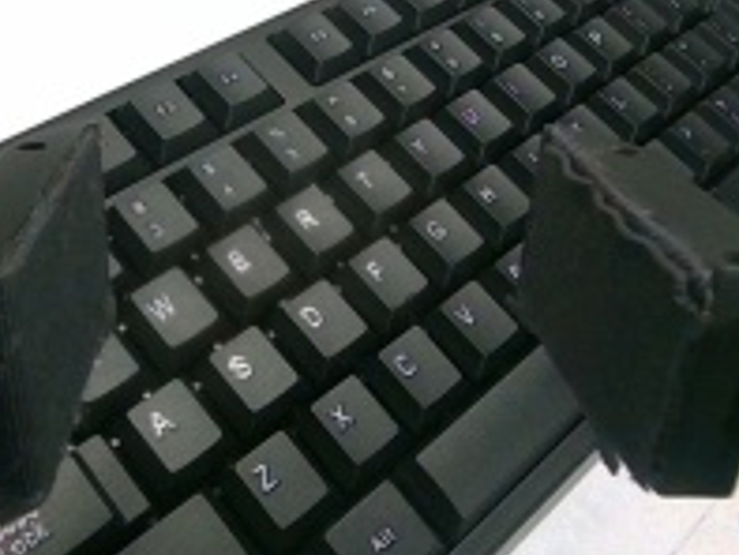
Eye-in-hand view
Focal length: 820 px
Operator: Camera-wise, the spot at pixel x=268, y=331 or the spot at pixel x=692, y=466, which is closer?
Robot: The spot at pixel x=692, y=466
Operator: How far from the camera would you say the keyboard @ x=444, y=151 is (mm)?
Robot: 196 millimetres
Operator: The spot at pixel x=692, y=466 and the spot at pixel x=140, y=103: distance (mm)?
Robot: 134 millimetres
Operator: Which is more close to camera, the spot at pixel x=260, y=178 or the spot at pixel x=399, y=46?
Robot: The spot at pixel x=260, y=178
